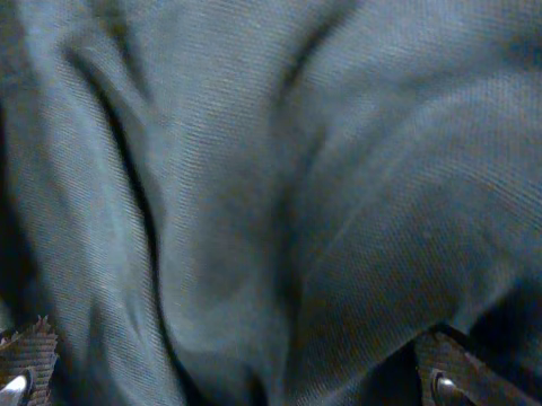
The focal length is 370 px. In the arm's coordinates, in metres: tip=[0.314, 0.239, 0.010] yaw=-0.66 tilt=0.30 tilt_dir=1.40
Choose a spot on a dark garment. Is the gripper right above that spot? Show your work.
Dark garment: pixel (265, 182)
Going straight down, the gripper lands at: (234, 323)
Offset right in the image ≈ 0.007 m
Offset up in the image ≈ 0.040 m
Image right, in the arm's axes = (cos(yaw), sin(yaw)) = (cos(-0.66), sin(-0.66)) = (0.790, -0.613)
Image up, in the arm's axes = (-sin(yaw), cos(yaw)) = (0.613, 0.790)
Move = offset right * image right + offset up * image up = 0.007 * (0.790, -0.613) + 0.040 * (0.613, 0.790) = (0.030, 0.027) m
New position = tip + move = (0.314, 0.239) + (0.030, 0.027) = (0.344, 0.266) m
Length of the move = sqrt(0.030^2 + 0.027^2) = 0.040 m
Lined up (within 0.02 m)? 0.040 >= 0.02, so no
